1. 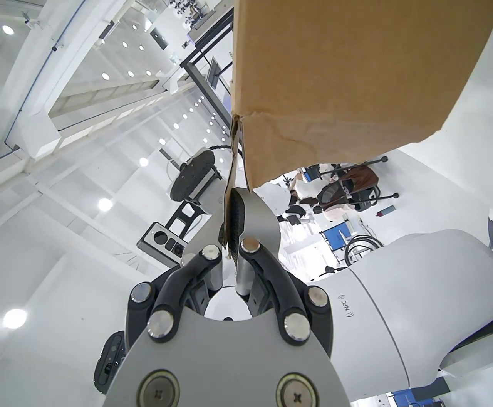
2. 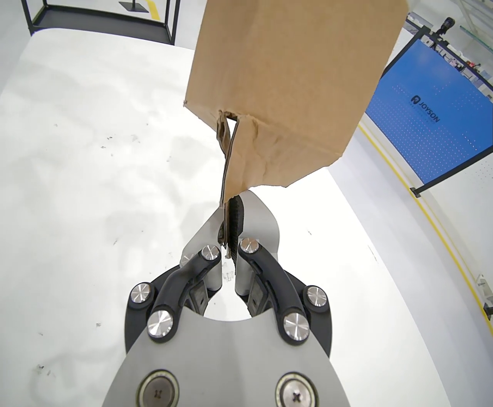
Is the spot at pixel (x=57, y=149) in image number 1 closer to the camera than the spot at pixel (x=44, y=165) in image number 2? No
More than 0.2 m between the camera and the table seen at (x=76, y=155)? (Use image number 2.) Yes
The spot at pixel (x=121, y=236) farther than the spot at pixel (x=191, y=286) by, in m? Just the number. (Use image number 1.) 3.42
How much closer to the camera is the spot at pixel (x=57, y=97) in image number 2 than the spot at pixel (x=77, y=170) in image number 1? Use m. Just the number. 3.07
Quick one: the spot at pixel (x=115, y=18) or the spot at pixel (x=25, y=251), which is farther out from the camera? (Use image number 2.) spot at pixel (x=115, y=18)
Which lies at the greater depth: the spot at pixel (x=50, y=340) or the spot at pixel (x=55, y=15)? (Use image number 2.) spot at pixel (x=55, y=15)
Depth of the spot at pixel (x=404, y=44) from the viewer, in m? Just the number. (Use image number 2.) 1.83
